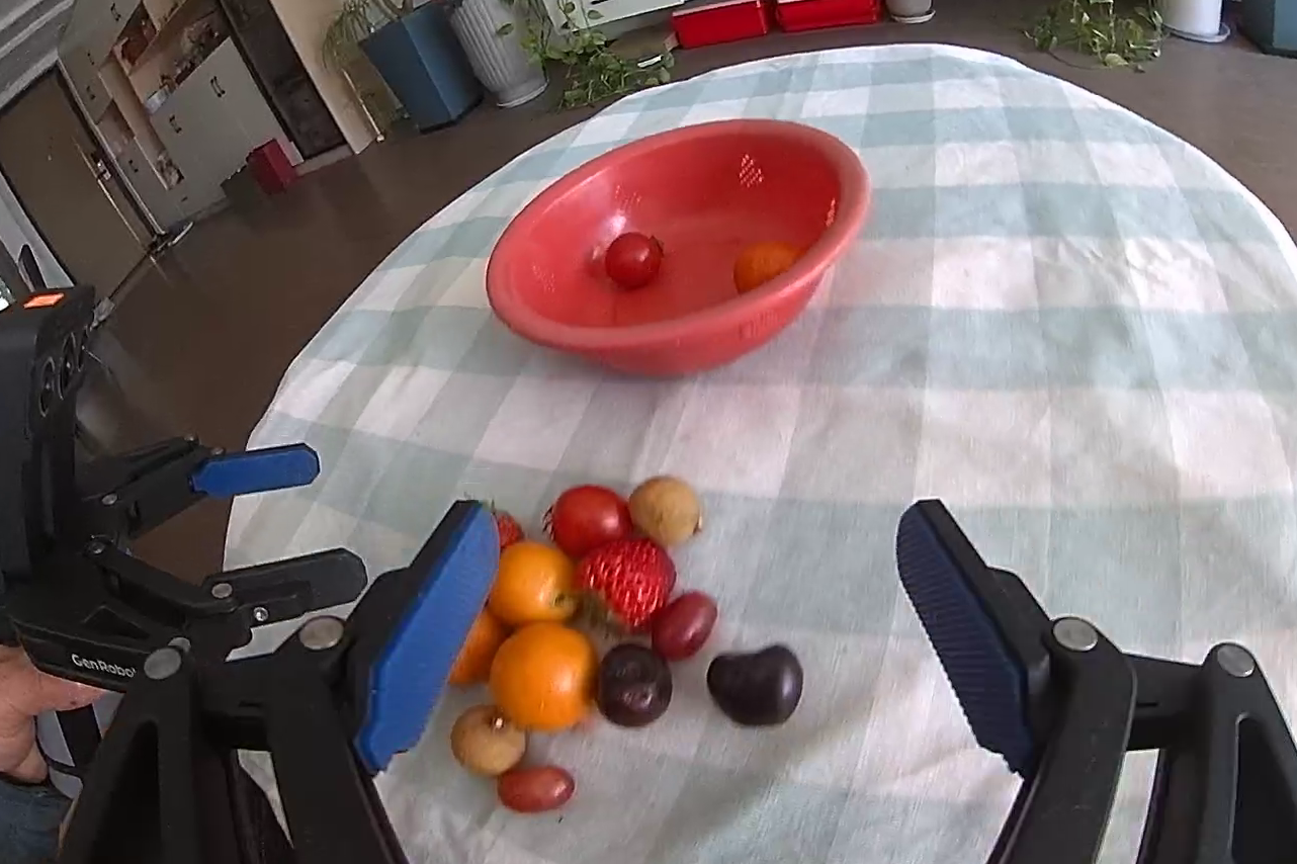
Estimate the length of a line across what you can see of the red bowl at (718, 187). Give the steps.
Physical size ≈ 18.0 cm
Edges: (489, 301), (868, 203)
Size in the image = √((868 − 489)² + (301 − 203)²) = 391 px
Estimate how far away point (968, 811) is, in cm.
13.2
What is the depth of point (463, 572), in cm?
9.5
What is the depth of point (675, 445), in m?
0.270
